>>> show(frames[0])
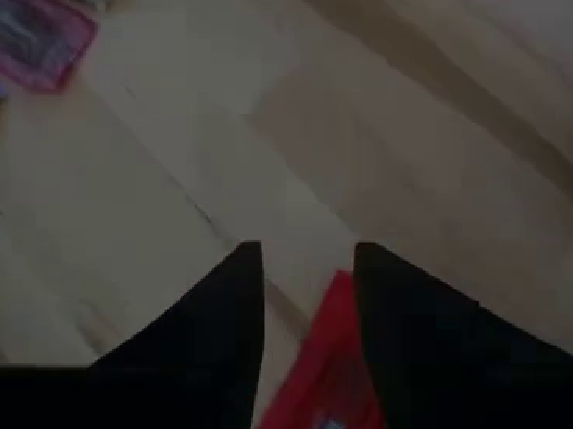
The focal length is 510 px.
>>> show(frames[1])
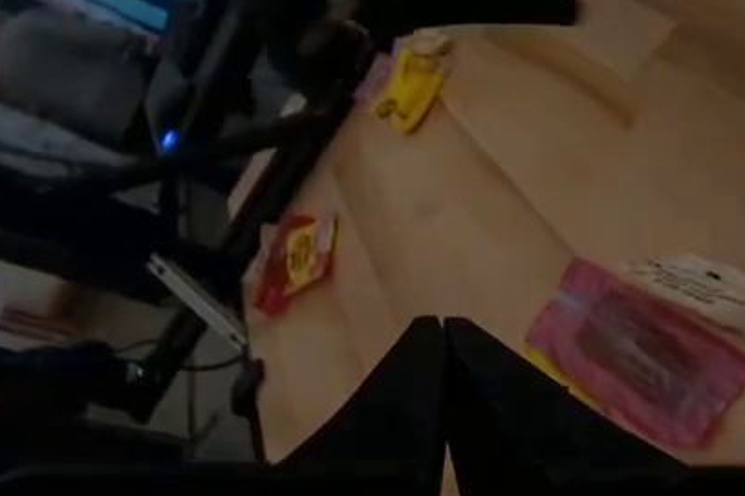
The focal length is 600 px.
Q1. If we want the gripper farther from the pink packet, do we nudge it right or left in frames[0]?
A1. Right

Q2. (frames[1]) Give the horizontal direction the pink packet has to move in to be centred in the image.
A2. Left

